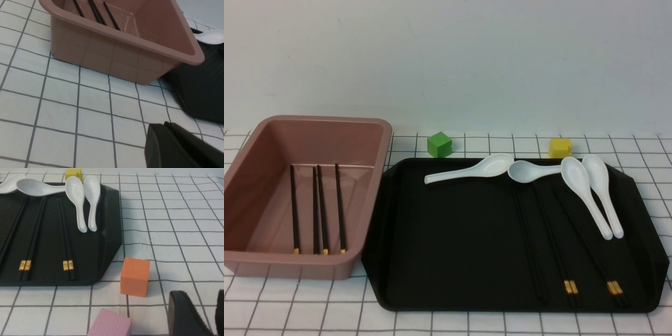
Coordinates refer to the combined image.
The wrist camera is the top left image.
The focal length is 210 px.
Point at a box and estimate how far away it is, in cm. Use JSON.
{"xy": [117, 46], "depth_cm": 27.2}
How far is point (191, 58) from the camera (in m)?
0.27
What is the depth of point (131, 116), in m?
0.29
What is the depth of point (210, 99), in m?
0.38
